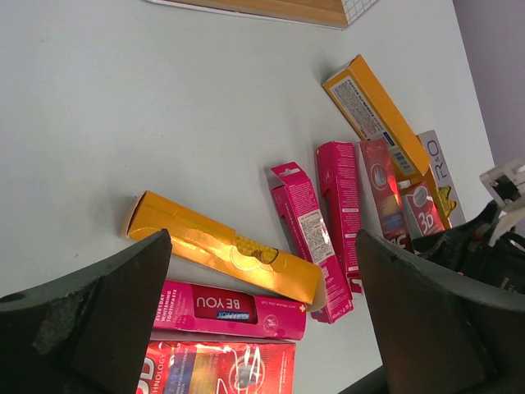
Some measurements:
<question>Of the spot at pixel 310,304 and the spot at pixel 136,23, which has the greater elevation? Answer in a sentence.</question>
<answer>The spot at pixel 310,304 is higher.</answer>
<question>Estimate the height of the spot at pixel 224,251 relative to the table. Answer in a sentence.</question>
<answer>It's 2.0 in up.</answer>
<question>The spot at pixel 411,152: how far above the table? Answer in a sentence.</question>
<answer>Its height is 1.9 in.</answer>
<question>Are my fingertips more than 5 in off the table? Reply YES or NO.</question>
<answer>YES</answer>
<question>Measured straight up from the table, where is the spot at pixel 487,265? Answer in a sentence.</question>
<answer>It's 6.0 in up.</answer>
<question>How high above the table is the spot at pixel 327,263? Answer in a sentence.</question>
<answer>Its height is 1.3 in.</answer>
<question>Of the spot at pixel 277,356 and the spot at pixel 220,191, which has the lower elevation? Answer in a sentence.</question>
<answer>The spot at pixel 220,191 is lower.</answer>
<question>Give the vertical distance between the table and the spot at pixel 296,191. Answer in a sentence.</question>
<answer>Its height is 1.2 in.</answer>
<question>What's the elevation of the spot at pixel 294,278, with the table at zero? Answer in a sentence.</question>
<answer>It's 1.9 in up.</answer>
